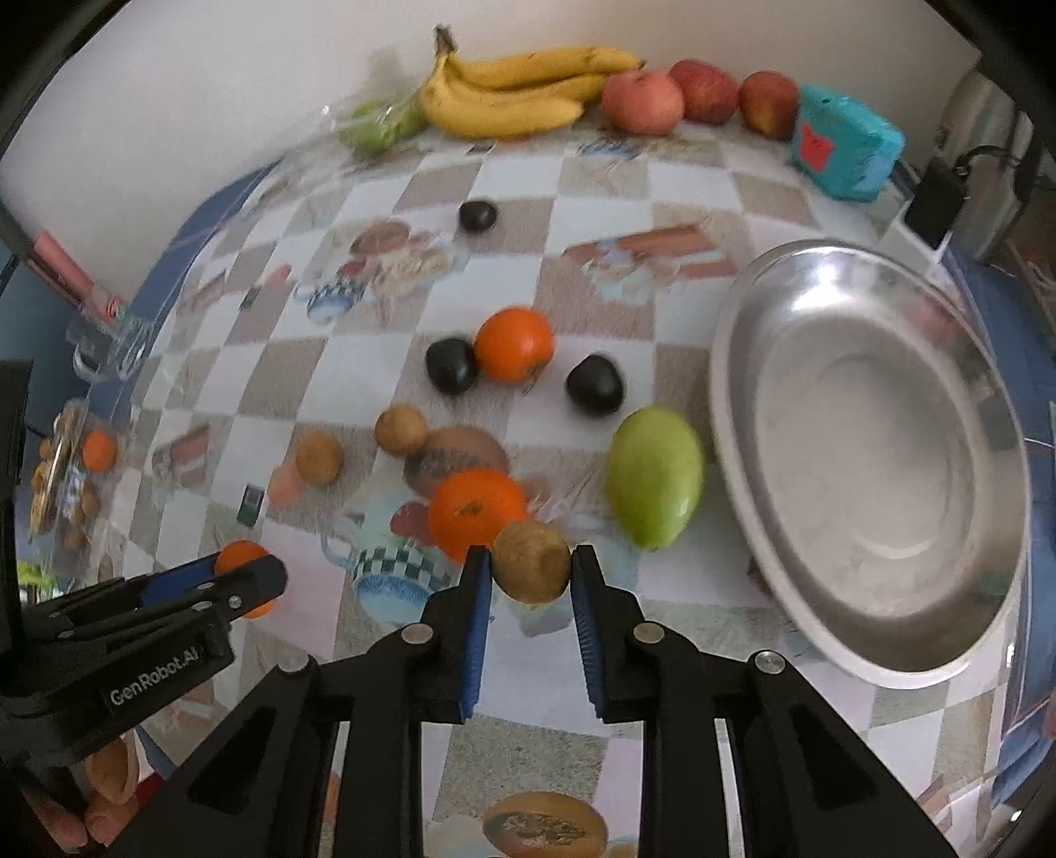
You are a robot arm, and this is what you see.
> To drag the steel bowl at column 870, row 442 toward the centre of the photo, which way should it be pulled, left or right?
Left
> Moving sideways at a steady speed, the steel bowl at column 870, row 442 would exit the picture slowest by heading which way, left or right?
Left
